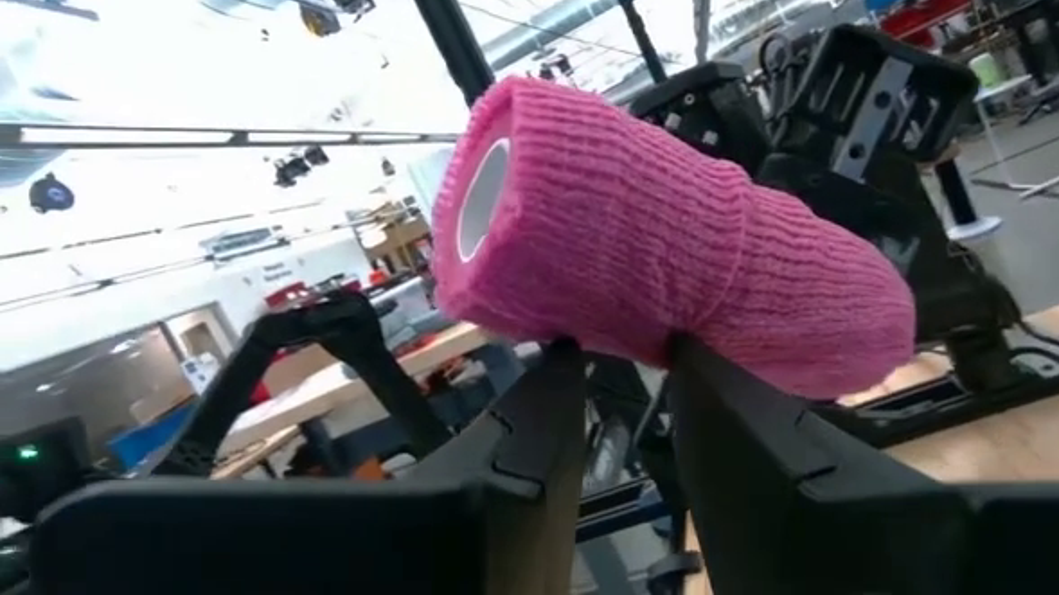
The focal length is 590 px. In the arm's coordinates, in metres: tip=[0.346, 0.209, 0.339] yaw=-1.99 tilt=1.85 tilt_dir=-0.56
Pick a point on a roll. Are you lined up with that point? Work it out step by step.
Roll: at (617, 243)
Going straight down, the gripper lands at: (629, 366)
Gap right in the picture ≈ 0.007 m, ignoring height (the point only appears left of the landing spot because of the viewpoint)
Gap up in the picture ≈ -0.011 m, ignoring height (the point only appears above the landing spot because of the viewpoint)
Picture right, in the arm's axes = (cos(yaw), sin(yaw)) = (cos(-1.99), sin(-1.99)) = (-0.407, -0.913)
Picture up, in the arm's axes = (-sin(yaw), cos(yaw)) = (0.913, -0.407)
Move = gap right · picture right + gap up · picture up = 0.007 · (-0.407, -0.913) + (-0.011) · (0.913, -0.407) = (-0.013, -0.002) m
Goal = tip + move = (0.346, 0.209) + (-0.013, -0.002) = (0.333, 0.207) m
Distance to move = √((-0.013)² + (-0.002)²) = 0.013 m
Lined up (within 0.02 m)? 0.013 < 0.02, so yes
